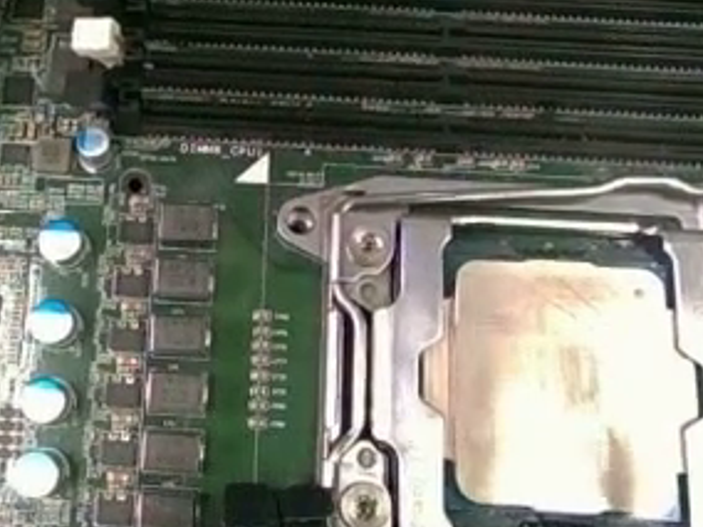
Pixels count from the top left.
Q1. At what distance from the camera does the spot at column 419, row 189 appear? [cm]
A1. 19.3 cm

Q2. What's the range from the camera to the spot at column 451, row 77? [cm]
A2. 19.7 cm

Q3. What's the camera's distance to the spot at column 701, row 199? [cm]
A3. 19.7 cm

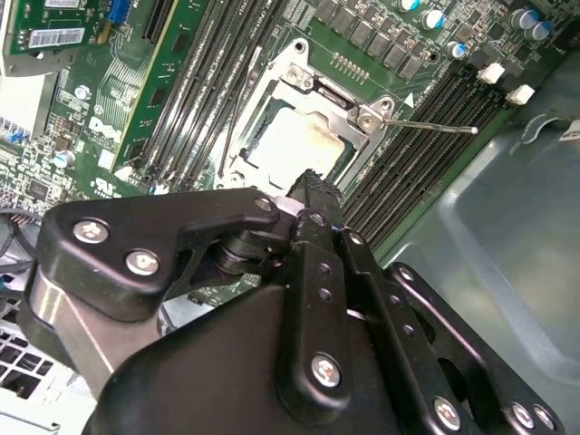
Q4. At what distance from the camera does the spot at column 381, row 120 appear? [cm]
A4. 19.8 cm

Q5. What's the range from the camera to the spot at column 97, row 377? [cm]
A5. 6.2 cm

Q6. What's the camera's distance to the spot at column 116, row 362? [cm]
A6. 6.0 cm

